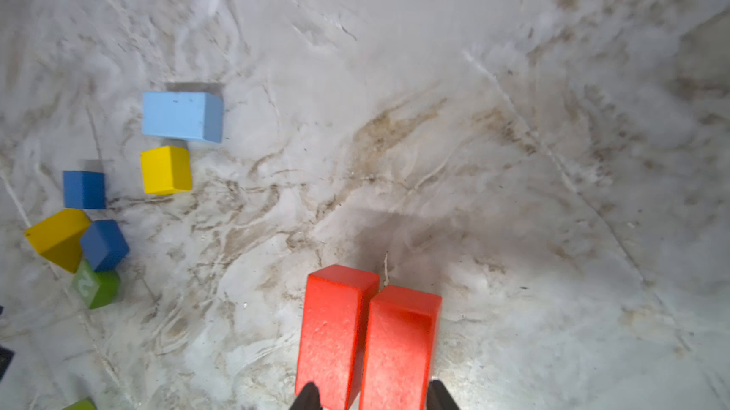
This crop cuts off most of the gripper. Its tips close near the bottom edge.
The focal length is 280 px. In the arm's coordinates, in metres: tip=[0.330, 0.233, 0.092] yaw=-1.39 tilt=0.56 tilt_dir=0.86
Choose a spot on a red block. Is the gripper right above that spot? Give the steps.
Red block: pixel (403, 315)
Going straight down, the gripper lands at: (396, 356)
Error right in the image ≈ 0.003 m
Error up in the image ≈ 0.018 m
Image right, in the arm's axes = (cos(yaw), sin(yaw)) = (cos(-1.39), sin(-1.39)) = (0.180, -0.984)
Image up, in the arm's axes = (-sin(yaw), cos(yaw)) = (0.984, 0.180)
Move = error right * image right + error up * image up = 0.003 * (0.180, -0.984) + 0.018 * (0.984, 0.180) = (0.018, 0.000) m
New position = tip + move = (0.330, 0.233) + (0.018, 0.000) = (0.348, 0.233) m
Distance to move = sqrt(0.018^2 + 0.000^2) = 0.018 m
Lined up (within 0.02 m)? 0.018 < 0.02, so yes
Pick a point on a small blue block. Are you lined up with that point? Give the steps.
Small blue block: pixel (183, 116)
Going straight down, the gripper lands at: (396, 356)
Error right in the image ≈ -0.160 m
Error up in the image ≈ 0.123 m
Image right, in the arm's axes = (cos(yaw), sin(yaw)) = (cos(-1.39), sin(-1.39)) = (0.180, -0.984)
Image up, in the arm's axes = (-sin(yaw), cos(yaw)) = (0.984, 0.180)
Move = error right * image right + error up * image up = -0.160 * (0.180, -0.984) + 0.123 * (0.984, 0.180) = (0.092, 0.180) m
New position = tip + move = (0.330, 0.233) + (0.092, 0.180) = (0.422, 0.413) m
Distance to move = sqrt(0.092^2 + 0.180^2) = 0.202 m
Lined up (within 0.02 m)? 0.202 >= 0.02, so no
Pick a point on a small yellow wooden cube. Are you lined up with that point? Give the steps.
Small yellow wooden cube: pixel (166, 161)
Going straight down, the gripper lands at: (396, 356)
Error right in the image ≈ -0.179 m
Error up in the image ≈ 0.095 m
Image right, in the arm's axes = (cos(yaw), sin(yaw)) = (cos(-1.39), sin(-1.39)) = (0.180, -0.984)
Image up, in the arm's axes = (-sin(yaw), cos(yaw)) = (0.984, 0.180)
Move = error right * image right + error up * image up = -0.179 * (0.180, -0.984) + 0.095 * (0.984, 0.180) = (0.061, 0.193) m
New position = tip + move = (0.330, 0.233) + (0.061, 0.193) = (0.391, 0.426) m
Distance to move = sqrt(0.061^2 + 0.193^2) = 0.202 m
Lined up (within 0.02 m)? 0.202 >= 0.02, so no
